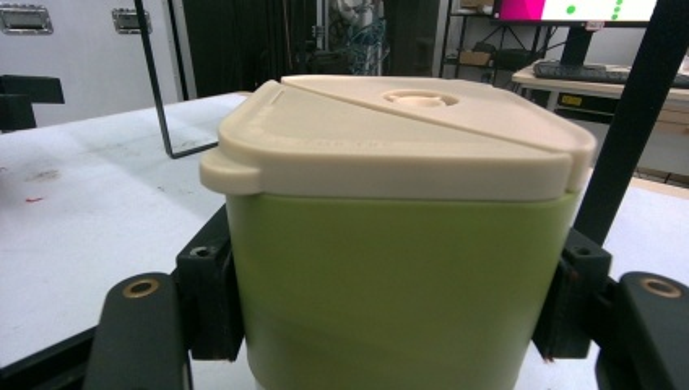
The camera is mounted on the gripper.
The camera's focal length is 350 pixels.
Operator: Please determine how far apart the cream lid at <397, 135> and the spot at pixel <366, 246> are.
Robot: 0.015 m
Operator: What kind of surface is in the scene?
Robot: A white tabletop
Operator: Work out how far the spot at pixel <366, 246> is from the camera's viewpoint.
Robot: 0.045 m
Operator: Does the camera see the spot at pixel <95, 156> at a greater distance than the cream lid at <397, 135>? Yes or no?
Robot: Yes
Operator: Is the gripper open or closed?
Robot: Open, with its jaws around an object
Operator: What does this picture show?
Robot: A black robotic gripper has its two jaws on either side of a green container with a cream lid, with a white table and some equipment behind it.
